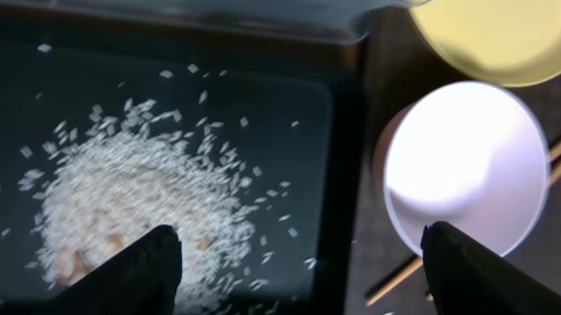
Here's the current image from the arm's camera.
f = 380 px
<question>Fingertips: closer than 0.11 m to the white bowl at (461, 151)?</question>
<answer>no</answer>
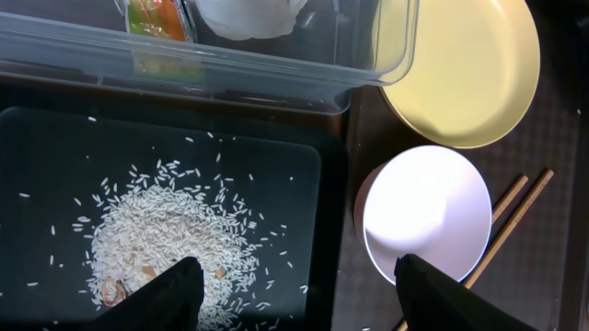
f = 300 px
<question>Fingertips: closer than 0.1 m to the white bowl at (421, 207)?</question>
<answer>no</answer>
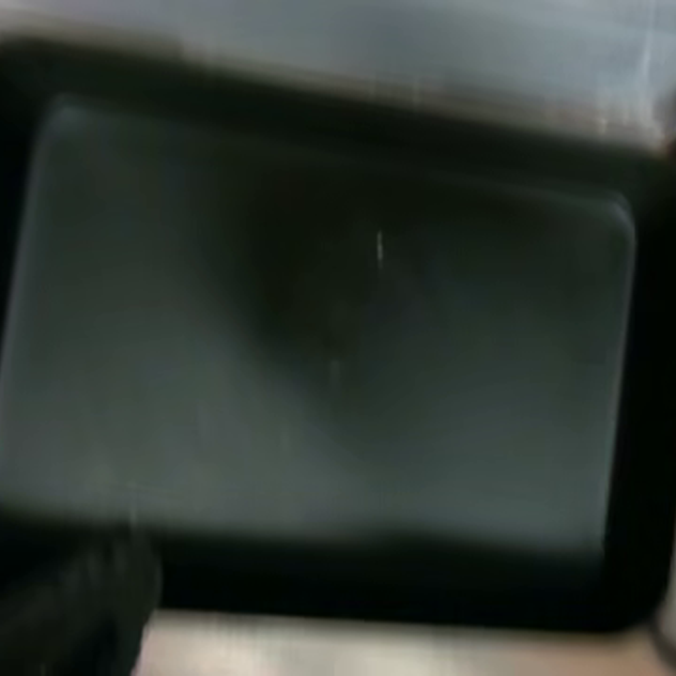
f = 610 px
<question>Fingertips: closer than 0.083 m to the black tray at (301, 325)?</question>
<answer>no</answer>
